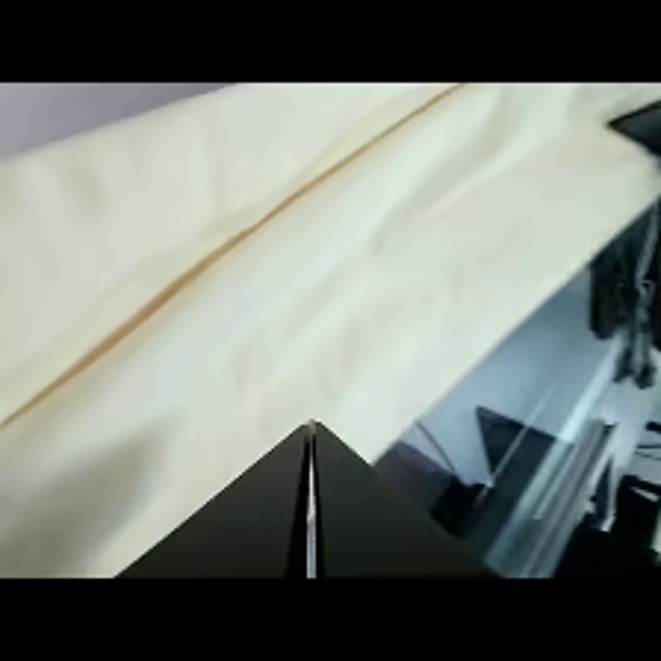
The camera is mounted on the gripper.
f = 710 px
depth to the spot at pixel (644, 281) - 28.8 in.
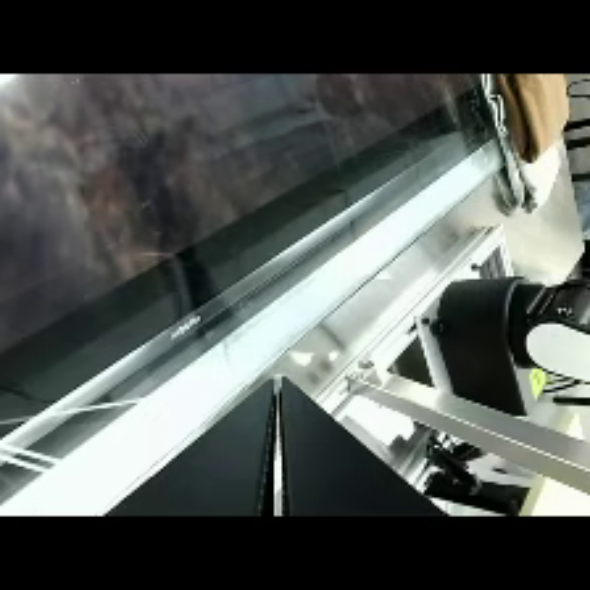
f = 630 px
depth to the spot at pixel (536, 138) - 31.0 in.
